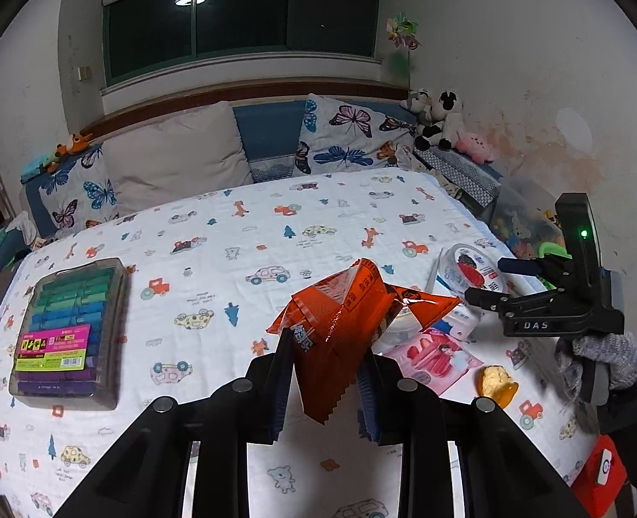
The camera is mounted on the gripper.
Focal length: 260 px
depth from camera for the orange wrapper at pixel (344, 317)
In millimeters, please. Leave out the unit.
109
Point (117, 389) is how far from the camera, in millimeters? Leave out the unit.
199
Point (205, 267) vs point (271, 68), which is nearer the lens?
point (205, 267)
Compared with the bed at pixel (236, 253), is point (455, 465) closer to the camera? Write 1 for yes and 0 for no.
1
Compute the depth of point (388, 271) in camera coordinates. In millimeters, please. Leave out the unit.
344
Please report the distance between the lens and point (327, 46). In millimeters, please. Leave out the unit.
1524
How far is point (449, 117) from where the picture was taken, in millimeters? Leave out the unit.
1104
